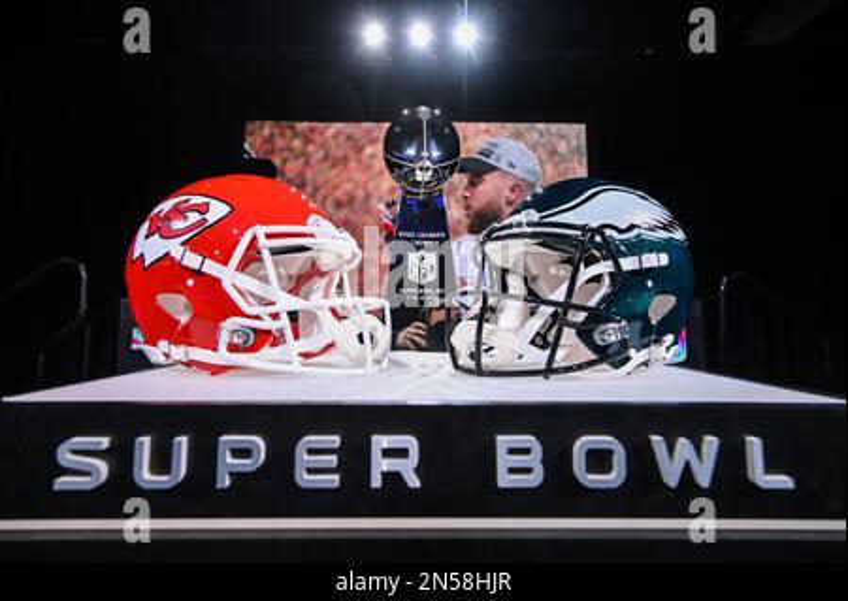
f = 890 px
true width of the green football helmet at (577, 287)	23.5 centimeters.
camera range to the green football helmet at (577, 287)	105.9 centimeters.
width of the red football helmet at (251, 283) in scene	24.0 centimeters.
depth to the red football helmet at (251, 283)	103.7 centimeters.
